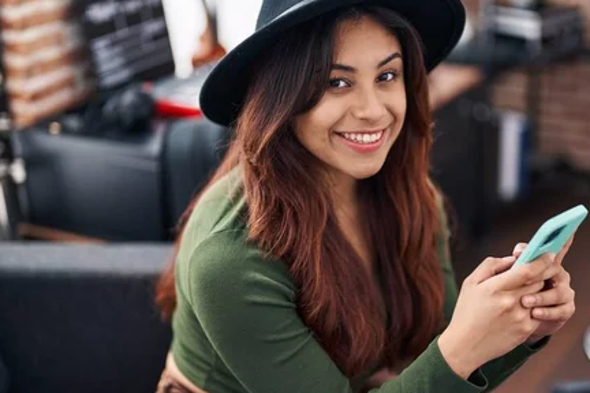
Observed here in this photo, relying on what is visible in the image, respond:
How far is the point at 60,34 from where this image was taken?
97.9 inches

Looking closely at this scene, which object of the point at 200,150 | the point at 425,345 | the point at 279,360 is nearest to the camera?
the point at 279,360

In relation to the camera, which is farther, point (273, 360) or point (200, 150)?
point (200, 150)

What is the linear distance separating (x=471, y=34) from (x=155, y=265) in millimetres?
2078

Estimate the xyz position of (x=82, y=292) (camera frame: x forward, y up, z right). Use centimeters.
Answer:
(177, -17, -38)

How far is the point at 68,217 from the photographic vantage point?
2459 millimetres

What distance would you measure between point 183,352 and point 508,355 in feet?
1.60

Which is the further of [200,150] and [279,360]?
[200,150]

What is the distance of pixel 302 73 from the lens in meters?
1.30

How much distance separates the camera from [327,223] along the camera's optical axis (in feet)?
4.66

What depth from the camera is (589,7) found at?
3599mm

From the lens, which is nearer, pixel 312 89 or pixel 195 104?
pixel 312 89

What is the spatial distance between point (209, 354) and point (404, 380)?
309 mm

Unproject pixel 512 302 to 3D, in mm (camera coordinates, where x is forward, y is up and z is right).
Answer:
(1204, -130, 268)

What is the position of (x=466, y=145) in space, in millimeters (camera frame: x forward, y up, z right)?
(3058, 160, 536)

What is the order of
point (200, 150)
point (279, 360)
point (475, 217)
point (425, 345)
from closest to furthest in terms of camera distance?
point (279, 360) → point (425, 345) → point (200, 150) → point (475, 217)

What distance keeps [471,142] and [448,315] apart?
1545mm

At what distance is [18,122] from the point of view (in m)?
2.45

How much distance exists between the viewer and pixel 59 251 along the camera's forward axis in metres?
1.85

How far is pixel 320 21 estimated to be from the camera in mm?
1310

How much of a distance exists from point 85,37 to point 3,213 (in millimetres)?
492

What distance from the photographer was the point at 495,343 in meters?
1.23

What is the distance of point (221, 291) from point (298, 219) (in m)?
0.15
